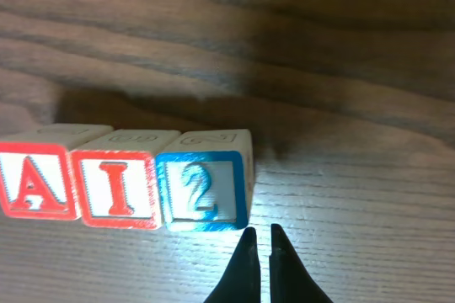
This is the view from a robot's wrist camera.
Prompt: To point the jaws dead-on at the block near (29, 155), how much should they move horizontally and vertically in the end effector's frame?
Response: Left 0.078m, then up 0.031m

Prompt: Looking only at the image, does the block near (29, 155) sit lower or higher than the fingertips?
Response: Higher

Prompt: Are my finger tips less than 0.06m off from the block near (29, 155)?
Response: No

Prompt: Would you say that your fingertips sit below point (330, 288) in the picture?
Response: No

